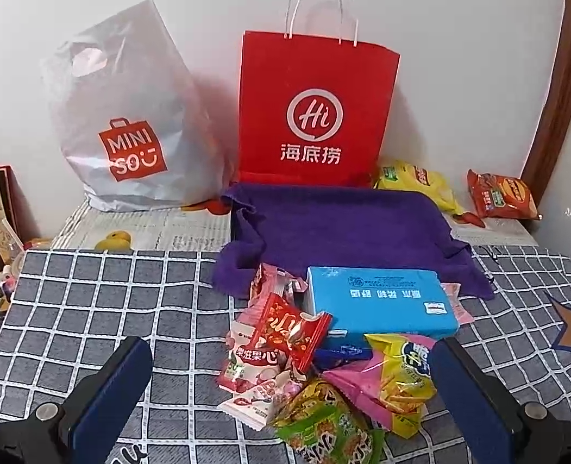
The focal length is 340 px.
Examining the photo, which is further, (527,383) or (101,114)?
(101,114)

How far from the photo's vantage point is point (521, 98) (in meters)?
0.56

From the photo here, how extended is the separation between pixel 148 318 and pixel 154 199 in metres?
0.23

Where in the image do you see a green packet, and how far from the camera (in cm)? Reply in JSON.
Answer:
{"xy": [333, 438], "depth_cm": 20.3}

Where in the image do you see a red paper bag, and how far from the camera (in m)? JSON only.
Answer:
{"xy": [317, 112], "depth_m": 0.480}

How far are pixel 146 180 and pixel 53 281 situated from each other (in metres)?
0.20

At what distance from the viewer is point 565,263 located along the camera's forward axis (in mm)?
498

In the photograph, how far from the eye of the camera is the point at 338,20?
1.599ft

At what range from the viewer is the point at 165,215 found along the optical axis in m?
0.50

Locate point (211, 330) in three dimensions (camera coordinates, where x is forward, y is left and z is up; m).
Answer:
(0.336, 0.079, -0.103)

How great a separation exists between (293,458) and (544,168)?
807mm

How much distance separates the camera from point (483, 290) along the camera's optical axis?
15.98 inches

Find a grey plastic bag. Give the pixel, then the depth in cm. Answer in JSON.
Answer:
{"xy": [124, 128], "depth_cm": 42.0}

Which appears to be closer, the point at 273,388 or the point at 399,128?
the point at 273,388

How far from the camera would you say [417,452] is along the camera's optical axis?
0.750 feet

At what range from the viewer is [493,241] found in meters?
0.53

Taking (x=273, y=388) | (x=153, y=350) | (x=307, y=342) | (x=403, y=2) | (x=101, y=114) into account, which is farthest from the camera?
(x=403, y=2)

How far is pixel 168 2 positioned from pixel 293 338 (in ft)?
1.79

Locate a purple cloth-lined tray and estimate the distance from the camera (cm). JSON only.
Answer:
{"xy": [342, 226], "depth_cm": 51.3}

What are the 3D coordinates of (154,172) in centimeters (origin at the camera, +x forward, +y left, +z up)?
(46.4, 19.4, 8.9)

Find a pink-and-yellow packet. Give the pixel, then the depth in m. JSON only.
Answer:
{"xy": [399, 375], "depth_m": 0.237}

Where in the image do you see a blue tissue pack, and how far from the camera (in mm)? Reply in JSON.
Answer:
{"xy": [380, 302], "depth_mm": 312}

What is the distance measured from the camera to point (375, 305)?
0.31m
